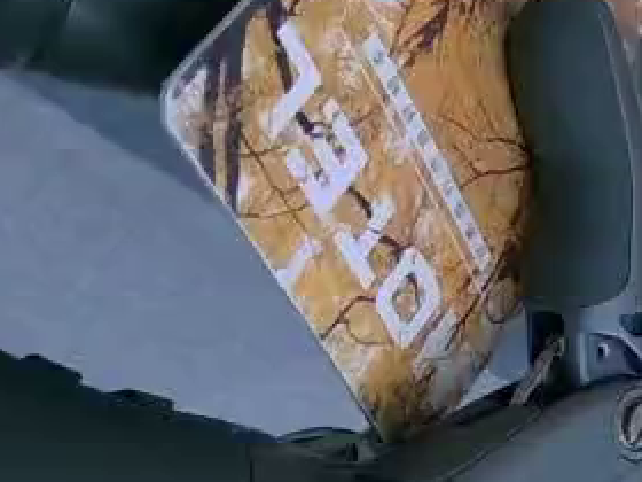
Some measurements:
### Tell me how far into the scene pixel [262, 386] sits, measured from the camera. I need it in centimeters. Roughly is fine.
196 centimeters

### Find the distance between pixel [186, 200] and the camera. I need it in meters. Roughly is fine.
1.54 meters

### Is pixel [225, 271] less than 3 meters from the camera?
yes

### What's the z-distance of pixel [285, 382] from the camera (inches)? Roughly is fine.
76 inches

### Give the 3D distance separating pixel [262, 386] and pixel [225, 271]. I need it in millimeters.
366 millimeters

